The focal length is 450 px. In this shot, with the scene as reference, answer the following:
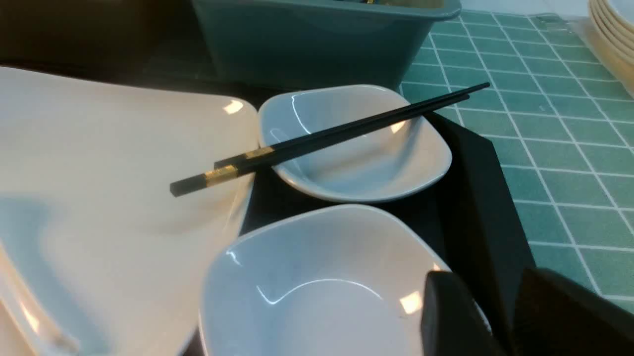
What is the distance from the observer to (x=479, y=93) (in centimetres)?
44.1

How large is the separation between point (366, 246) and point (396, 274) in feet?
0.075

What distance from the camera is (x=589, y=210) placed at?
333 mm

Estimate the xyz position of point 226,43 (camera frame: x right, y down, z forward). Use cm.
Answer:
(-8.1, -11.5, 36.5)

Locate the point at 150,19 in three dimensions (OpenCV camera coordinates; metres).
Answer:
(-0.153, -0.145, 0.393)

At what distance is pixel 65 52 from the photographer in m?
0.381

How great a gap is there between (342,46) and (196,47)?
16.6 cm

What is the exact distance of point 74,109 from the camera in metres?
0.352

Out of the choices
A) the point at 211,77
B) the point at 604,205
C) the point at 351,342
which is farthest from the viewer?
the point at 211,77

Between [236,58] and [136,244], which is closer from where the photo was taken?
[136,244]

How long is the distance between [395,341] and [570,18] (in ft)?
1.885

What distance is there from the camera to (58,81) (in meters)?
0.357

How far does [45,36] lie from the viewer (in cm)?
36.6

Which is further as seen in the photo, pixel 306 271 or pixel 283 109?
pixel 283 109

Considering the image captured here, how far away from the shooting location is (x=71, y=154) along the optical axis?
314 mm

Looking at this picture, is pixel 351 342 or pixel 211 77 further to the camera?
pixel 211 77

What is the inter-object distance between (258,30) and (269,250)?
7.41 inches

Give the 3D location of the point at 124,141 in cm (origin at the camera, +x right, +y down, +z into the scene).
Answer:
(-14.8, -3.3, 32.9)

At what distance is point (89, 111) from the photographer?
35.2cm

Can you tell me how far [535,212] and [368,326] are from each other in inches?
6.48

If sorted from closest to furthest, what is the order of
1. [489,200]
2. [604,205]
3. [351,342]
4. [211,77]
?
[351,342] < [489,200] < [604,205] < [211,77]

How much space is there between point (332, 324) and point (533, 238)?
0.159 metres

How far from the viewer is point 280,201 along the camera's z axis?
0.987 ft
